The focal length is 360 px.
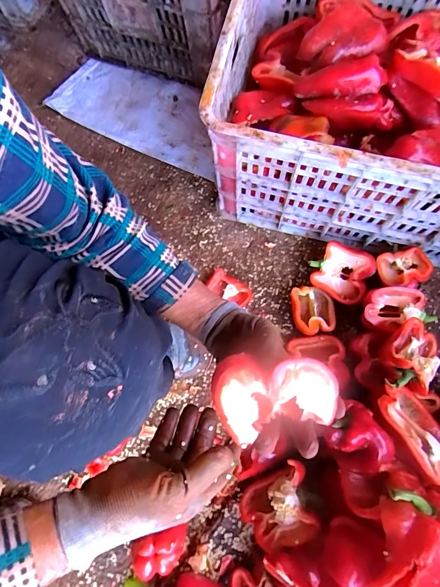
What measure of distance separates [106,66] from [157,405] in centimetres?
72.1

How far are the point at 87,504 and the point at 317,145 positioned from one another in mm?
418

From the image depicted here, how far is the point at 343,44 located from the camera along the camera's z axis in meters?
0.482

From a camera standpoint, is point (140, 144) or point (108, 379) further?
point (140, 144)

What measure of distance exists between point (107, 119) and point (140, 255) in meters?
0.506

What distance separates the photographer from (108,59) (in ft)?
2.547

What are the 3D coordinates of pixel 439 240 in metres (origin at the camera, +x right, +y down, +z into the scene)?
(0.350, -0.085, 0.561)

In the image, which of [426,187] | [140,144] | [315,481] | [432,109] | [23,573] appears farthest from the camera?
[140,144]

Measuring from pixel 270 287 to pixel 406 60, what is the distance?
399 millimetres

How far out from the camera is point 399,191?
46.1 centimetres

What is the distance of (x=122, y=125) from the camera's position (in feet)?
2.440

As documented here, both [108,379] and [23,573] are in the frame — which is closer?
[108,379]

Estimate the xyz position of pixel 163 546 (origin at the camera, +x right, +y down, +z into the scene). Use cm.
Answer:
(-7.8, 34.9, 52.7)

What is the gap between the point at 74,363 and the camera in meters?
0.183

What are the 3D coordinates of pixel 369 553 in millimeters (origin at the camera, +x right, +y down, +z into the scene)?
(177, 306, 445)

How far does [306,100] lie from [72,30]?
0.623 m

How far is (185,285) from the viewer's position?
416 mm

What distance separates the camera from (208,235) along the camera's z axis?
699mm

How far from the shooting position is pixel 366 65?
0.452 meters

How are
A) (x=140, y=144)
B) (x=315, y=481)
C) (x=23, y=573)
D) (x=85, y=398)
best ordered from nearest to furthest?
(x=85, y=398)
(x=23, y=573)
(x=315, y=481)
(x=140, y=144)

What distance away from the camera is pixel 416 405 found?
0.536m

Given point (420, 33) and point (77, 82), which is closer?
point (420, 33)

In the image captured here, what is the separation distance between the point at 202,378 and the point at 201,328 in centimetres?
24.4
